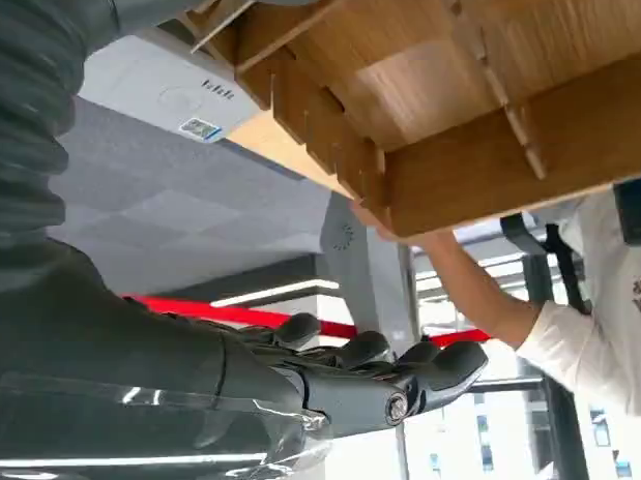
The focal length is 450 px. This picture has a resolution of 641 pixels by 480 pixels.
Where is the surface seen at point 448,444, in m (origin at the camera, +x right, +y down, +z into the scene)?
(1.166, 1.859, 3.927)

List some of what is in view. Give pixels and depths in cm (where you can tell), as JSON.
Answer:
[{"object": "box", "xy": [507, 118]}, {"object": "sensor", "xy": [173, 94], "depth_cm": 31.1}]

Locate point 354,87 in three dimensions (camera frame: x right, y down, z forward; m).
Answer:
(0.020, -0.087, 0.255)

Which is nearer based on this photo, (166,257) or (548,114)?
(548,114)

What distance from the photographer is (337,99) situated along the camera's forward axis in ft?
0.887

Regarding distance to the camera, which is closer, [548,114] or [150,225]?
[548,114]

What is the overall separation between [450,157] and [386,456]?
13.389 feet

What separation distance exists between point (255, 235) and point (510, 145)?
2.993 metres

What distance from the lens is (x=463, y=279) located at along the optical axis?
70.9cm

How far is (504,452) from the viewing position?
366.7 centimetres

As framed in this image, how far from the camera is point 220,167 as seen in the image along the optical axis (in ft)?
7.089

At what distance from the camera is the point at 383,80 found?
0.811ft

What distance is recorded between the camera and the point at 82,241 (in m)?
3.063

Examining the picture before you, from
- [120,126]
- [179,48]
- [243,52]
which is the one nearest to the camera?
[243,52]

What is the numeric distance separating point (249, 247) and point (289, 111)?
327.1 centimetres

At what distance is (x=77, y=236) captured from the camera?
2.974 metres

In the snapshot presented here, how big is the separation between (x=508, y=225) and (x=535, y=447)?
132.98 inches

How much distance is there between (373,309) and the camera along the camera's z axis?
1.404 meters
